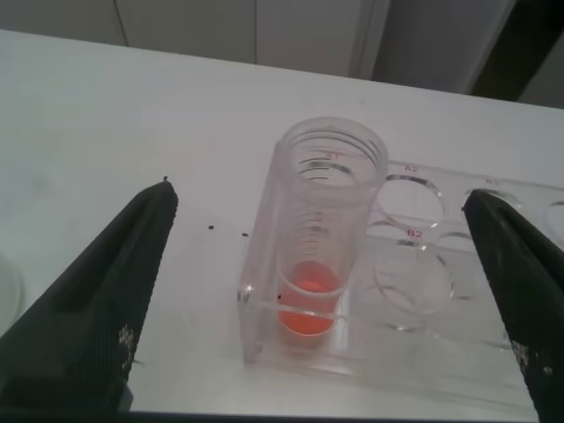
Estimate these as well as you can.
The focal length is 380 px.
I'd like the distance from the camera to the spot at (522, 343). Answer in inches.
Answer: 3.5 inches
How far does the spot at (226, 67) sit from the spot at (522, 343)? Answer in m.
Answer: 0.291 meters
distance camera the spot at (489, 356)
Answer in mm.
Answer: 180 millimeters
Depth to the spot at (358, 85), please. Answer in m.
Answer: 0.311 meters
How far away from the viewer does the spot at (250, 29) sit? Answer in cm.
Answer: 102.2 centimeters
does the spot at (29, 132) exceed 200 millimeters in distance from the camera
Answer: Yes
